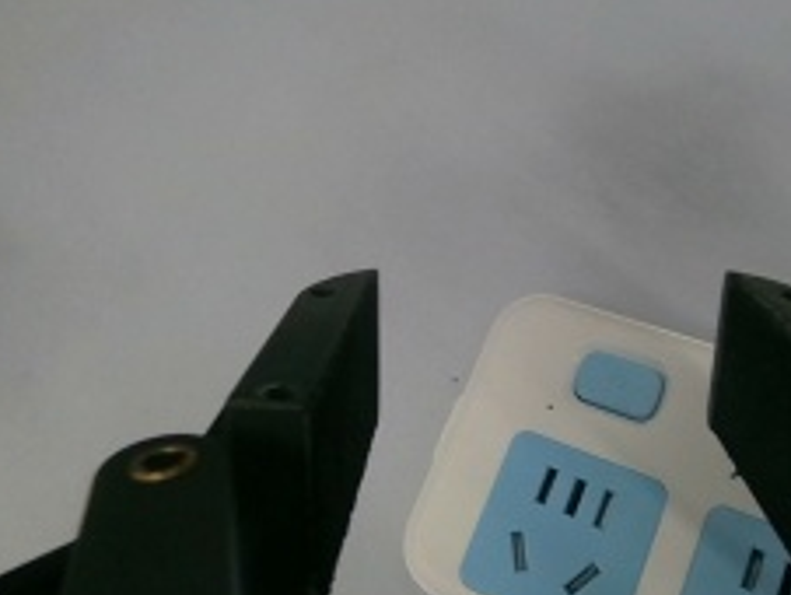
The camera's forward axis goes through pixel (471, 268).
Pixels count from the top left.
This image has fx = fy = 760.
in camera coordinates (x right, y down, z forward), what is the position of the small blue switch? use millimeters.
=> (32, 24, 161)
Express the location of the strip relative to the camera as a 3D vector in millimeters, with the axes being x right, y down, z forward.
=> (27, 46, 153)
